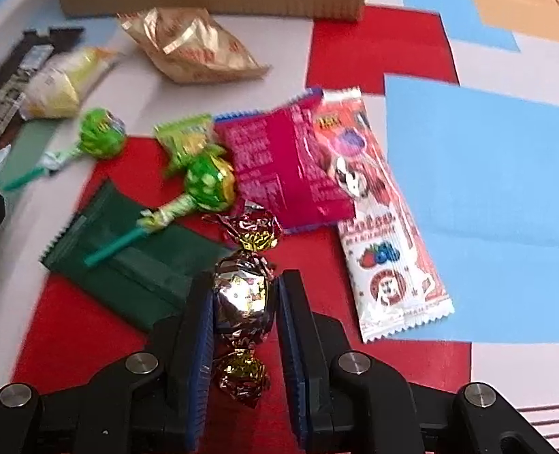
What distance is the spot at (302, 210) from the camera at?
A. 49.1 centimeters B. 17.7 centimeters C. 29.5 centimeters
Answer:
B
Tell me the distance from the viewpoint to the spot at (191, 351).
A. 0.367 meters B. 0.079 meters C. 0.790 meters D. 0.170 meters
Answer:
B
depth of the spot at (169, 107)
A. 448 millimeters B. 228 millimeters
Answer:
B
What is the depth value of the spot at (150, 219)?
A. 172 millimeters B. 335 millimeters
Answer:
A
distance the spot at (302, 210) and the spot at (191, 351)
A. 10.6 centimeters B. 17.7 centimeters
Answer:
A
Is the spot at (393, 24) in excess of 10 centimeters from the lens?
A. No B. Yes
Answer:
B
